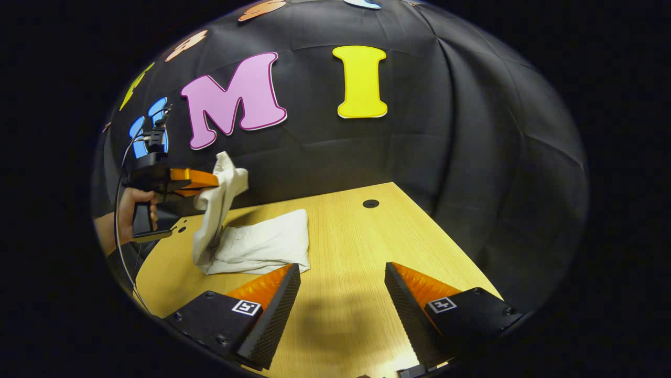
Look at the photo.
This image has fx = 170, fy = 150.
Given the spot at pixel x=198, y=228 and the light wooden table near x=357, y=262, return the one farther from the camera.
Looks like the spot at pixel x=198, y=228.
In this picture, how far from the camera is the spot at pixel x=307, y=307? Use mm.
I'd estimate 242 millimeters.
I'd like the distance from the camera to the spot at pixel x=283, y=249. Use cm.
Its depth is about 37.0 centimeters.
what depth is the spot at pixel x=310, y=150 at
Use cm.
The camera is 52.9 centimeters from the spot at pixel x=310, y=150.
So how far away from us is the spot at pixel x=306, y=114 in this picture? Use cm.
Estimated at 45.2 centimeters.
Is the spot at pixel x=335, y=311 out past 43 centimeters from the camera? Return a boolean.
False
